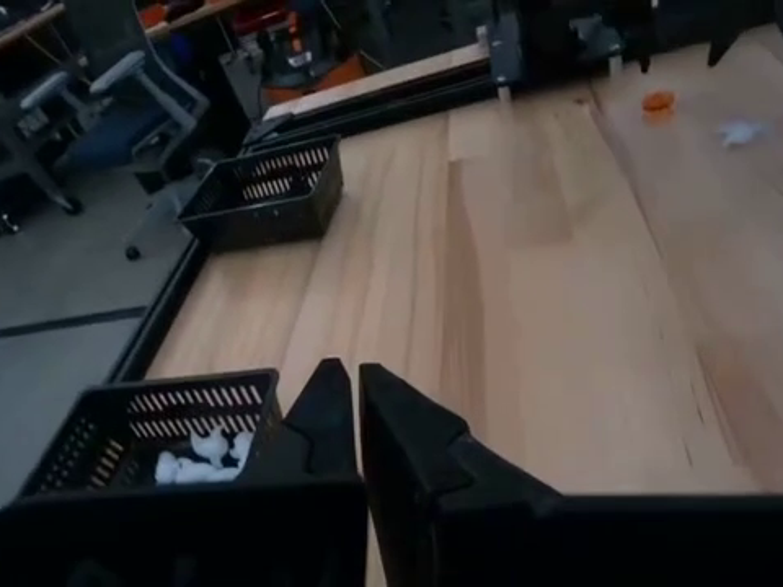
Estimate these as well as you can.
Q: Depth reading at the black slotted bin near (260, 186)? [cm]
A: 58.0 cm
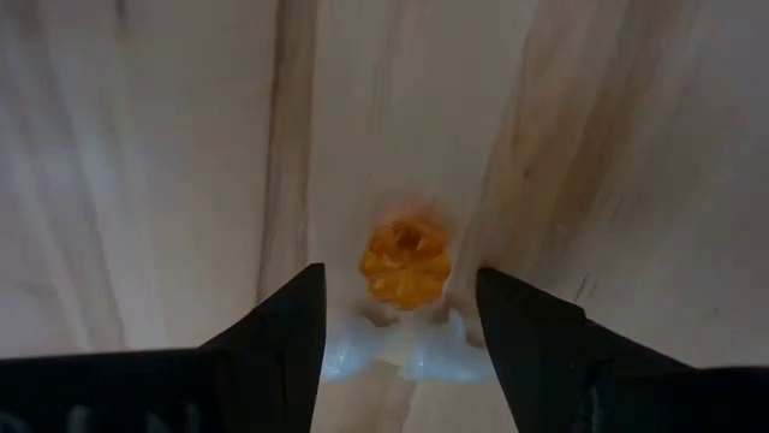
Q: Depth reading at the tiny orange pumpkin trinket? [cm]
A: 9.8 cm
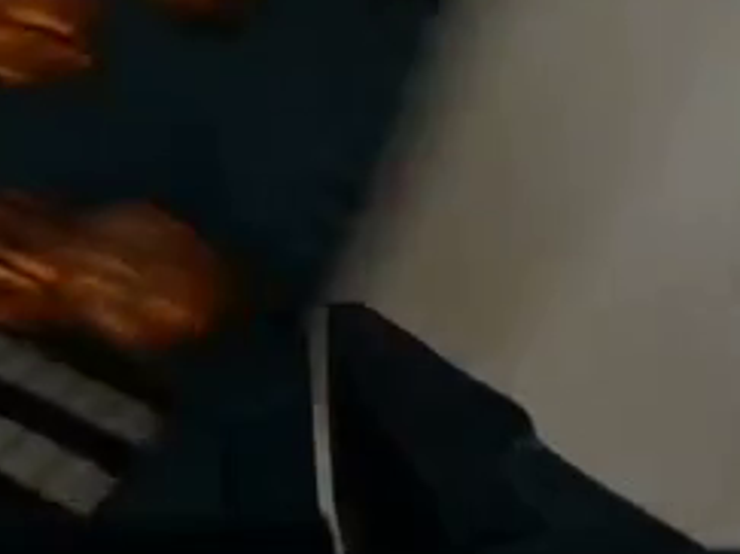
Q: Depth reading at the tiny orange pumpkin trinket near (141, 278)? [cm]
A: 16.7 cm
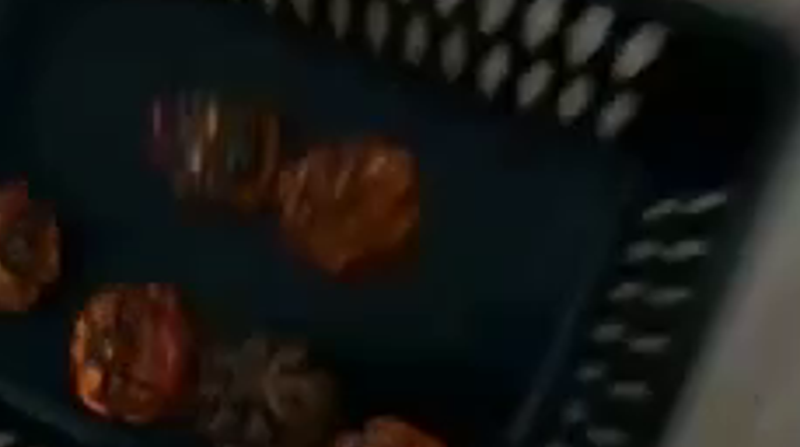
Q: Depth reading at the tiny orange pumpkin trinket near (134, 326)? [cm]
A: 19.2 cm
